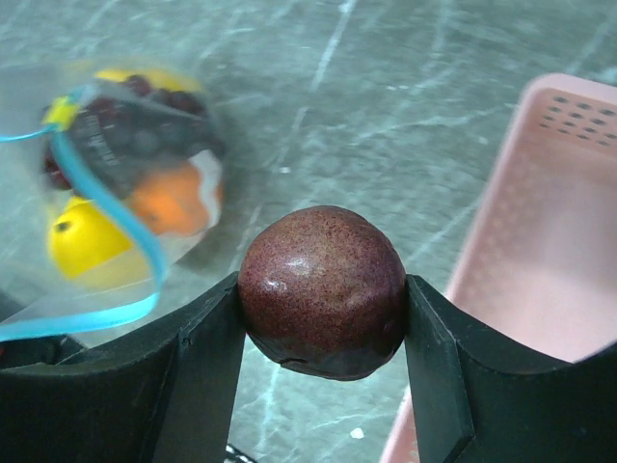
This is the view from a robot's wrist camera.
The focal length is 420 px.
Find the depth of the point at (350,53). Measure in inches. 15.0
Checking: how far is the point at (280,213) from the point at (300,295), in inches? 11.1
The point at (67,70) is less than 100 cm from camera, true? yes
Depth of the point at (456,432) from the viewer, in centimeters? 7.6
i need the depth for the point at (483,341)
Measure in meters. 0.080
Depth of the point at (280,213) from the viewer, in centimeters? 39.5
